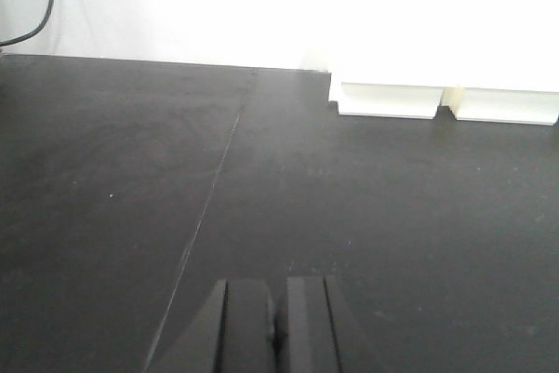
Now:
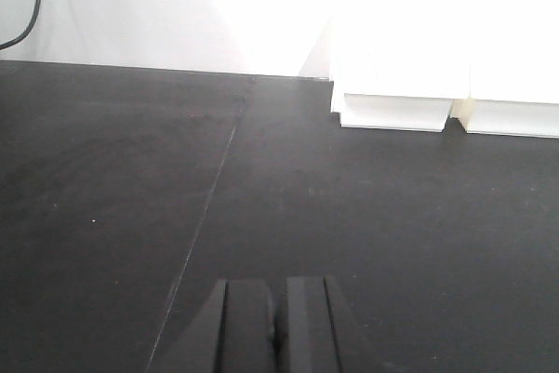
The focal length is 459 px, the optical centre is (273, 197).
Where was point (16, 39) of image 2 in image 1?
[30, 33]
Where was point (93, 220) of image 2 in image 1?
[110, 195]
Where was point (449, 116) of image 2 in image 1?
[440, 104]
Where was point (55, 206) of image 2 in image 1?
[75, 182]
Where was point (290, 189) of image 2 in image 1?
[291, 169]
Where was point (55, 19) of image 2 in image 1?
[66, 14]
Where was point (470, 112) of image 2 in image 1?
[460, 100]
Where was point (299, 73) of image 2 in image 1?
[299, 66]
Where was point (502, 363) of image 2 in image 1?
[479, 313]
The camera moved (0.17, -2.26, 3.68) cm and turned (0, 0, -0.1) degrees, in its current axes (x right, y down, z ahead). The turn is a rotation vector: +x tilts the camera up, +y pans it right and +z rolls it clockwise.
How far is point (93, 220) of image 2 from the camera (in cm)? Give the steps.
Same point in image 1: (110, 195)
Lens distortion: small
Without the rotation = (110, 195) rotated by (0, 0, 0.1) degrees = (110, 195)
Disparity in y = 195 - 220 = -25 px
Pixels from centre = 195 - 197 = -2 px
Depth = (focal length · move down - pixels from centre · move ahead) / disparity = (459 · (-2.26) - (-2) · 3.68) / (-25) = (-1037.34 - (-7.36)) / (-25) = -1029.98 / (-25) = 41.2 cm
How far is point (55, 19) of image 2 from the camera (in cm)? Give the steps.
Same point in image 1: (66, 14)
Lens distortion: small
Without the rotation = (66, 14) rotated by (0, 0, 0.1) degrees = (66, 14)
Disparity in x = 66 - 55 = 11 px
Pixels from centre = 66 - 273 = -207 px
Depth = (focal length · move right - pixels from centre · move ahead) / disparity = (459 · 0.17 - (-207) · 3.68) / 11 = (78.03 - (-761.76)) / 11 = 839.79 / 11 = 76.3 cm
